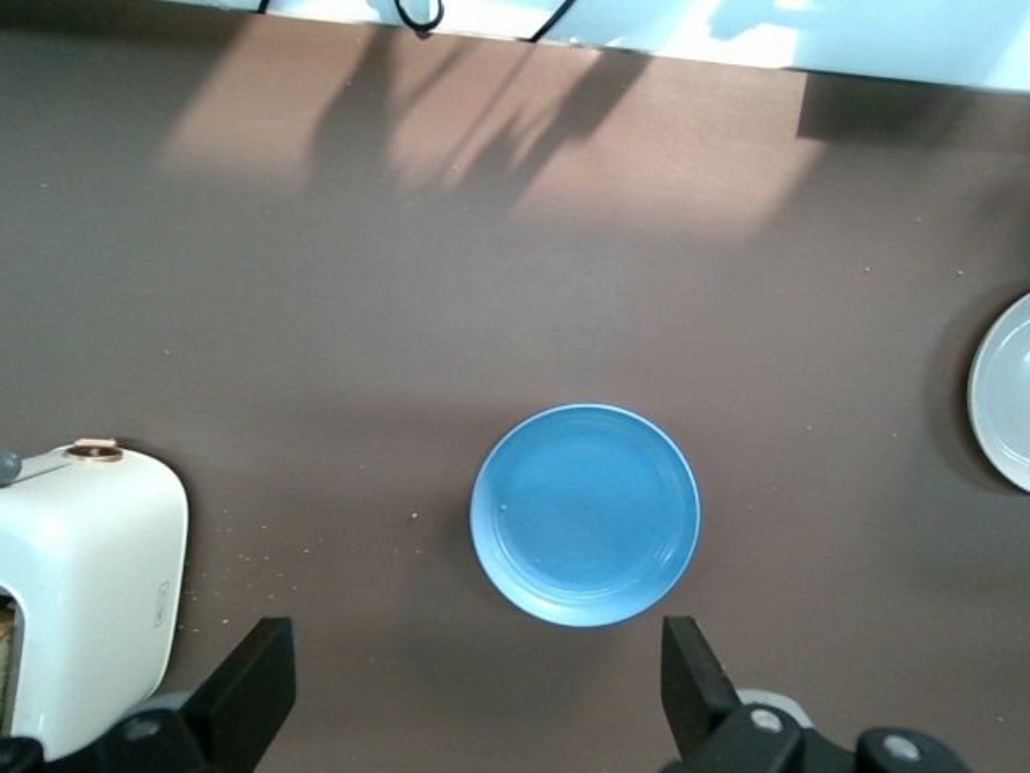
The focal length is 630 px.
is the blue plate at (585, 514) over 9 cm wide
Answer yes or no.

yes

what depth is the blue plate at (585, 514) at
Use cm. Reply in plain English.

Around 55.8 cm.

